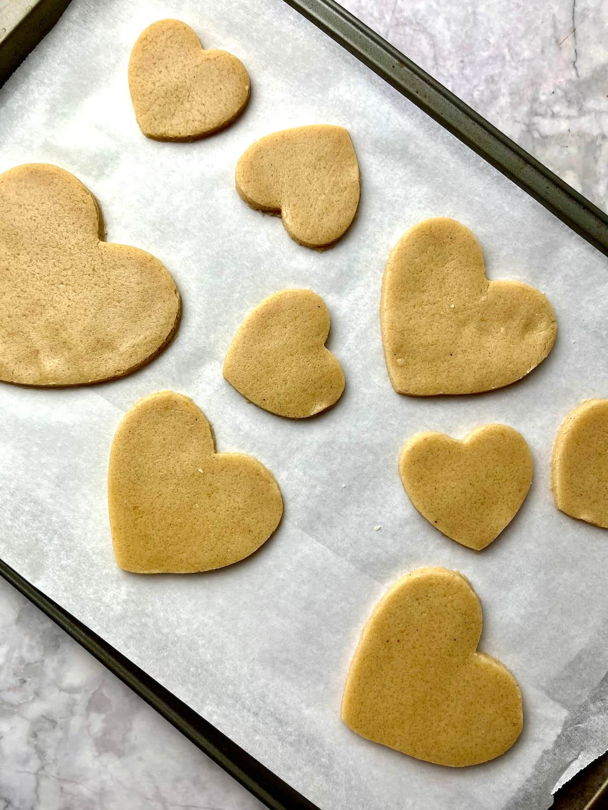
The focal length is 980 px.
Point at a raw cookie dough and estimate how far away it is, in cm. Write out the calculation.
Position in the image: (431, 675)
Opposite edges: (397, 582), (464, 764)
Apparent size = √((464 - 397)² + (764 - 582)²) = 194 px
Real size ≈ 8.5 cm
Depth = focal length · real size / apparent size = 980 · 8.5 / 194 = 42.9 cm
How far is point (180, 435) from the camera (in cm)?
43.7
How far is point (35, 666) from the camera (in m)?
0.46
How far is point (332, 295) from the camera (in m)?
0.45
